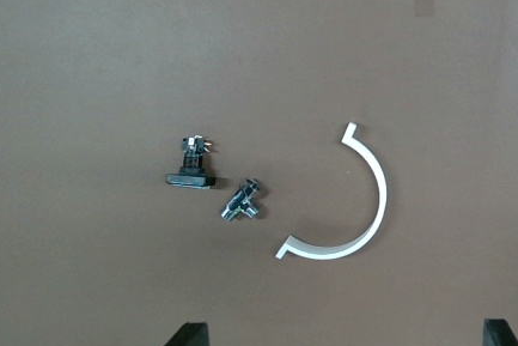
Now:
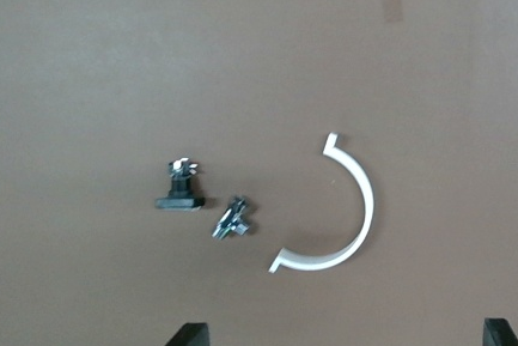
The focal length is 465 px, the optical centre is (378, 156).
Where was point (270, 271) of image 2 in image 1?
[277, 257]
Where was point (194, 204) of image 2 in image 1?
[205, 182]
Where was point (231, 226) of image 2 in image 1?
[240, 209]
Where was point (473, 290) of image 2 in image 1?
[479, 293]
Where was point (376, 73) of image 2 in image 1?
[401, 66]
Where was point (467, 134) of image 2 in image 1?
[487, 135]
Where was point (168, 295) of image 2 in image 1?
[169, 273]
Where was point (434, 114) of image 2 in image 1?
[457, 112]
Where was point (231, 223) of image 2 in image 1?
[240, 205]
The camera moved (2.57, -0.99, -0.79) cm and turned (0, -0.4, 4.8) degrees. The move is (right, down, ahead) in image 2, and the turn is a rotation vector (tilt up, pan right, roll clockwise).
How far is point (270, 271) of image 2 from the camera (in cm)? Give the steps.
In image 1: (277, 257)
Lens distortion: small
Without the rotation = (277, 257) rotated by (0, 0.4, -4.8) degrees = (289, 265)
Parallax in x = 289 - 270 = 19 px
Pixels from centre = 289 - 378 = -89 px
Depth = (focal length · move right - pixels from centre · move ahead) / parallax = (465 · 2.57 - (-89) · (-0.79)) / 19 = (1195.05 - 70.31) / 19 = 1124.74 / 19 = 59.2 cm
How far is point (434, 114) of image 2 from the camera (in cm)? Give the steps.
In image 1: (457, 112)
Lens distortion: small
Without the rotation = (457, 112) rotated by (0, 0.4, -4.8) degrees = (456, 105)
Parallax in x = 456 - 434 = 22 px
Pixels from centre = 456 - 378 = 78 px
Depth = (focal length · move right - pixels from centre · move ahead) / parallax = (465 · 2.57 - 78 · (-0.79)) / 22 = (1195.05 - (-61.62)) / 22 = 1256.67 / 22 = 57.1 cm
